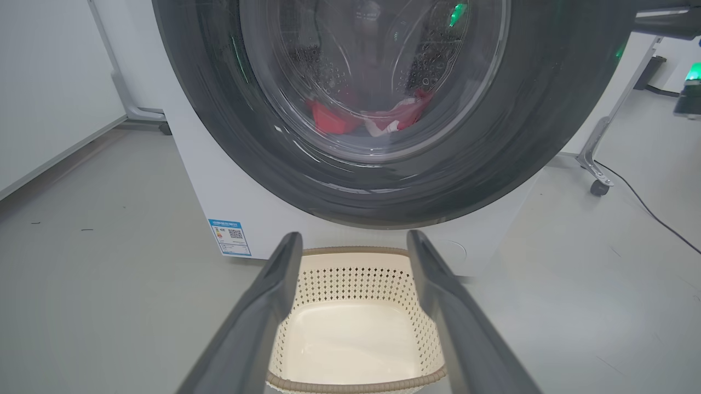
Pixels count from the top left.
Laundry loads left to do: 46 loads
<question>Assess if the point at (414, 42) is at a larger distance from the camera than the point at (484, 351). (yes/no)</question>
<answer>Yes.</answer>
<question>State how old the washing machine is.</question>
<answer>Can't tell from the photo</answer>
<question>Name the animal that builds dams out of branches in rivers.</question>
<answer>The beaver</answer>
<question>Is it the case that the point at (535, 27) lies farther from the camera than the point at (245, 225)? (yes/no)</question>
<answer>No.</answer>
<question>What's the distance from my viewpoint to the point at (104, 305), in m?</question>
<answer>0.512 m.</answer>
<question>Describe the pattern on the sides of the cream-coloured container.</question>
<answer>Rows of small holes</answer>
<question>Say the depth of the point at (328, 117). (in m)</question>
<answer>0.411 m.</answer>
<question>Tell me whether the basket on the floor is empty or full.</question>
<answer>Empty</answer>
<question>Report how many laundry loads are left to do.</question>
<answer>There are 46 loads left to do.</answer>
